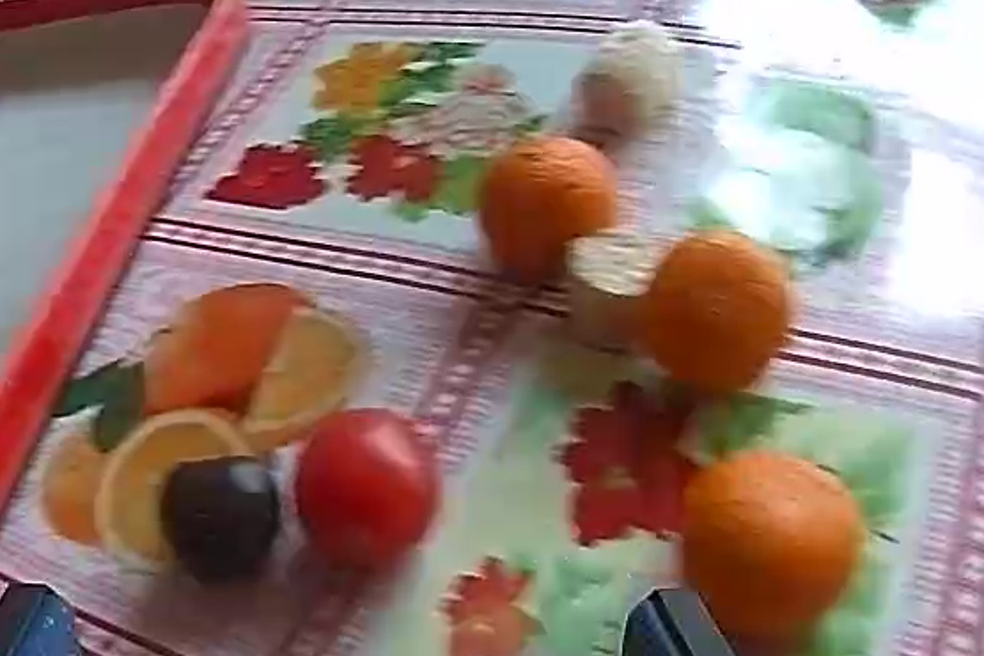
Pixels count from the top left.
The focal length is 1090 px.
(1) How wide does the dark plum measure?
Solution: 2.6cm.
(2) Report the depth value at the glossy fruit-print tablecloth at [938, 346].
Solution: 22.7cm.
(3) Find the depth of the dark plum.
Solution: 22.3cm.
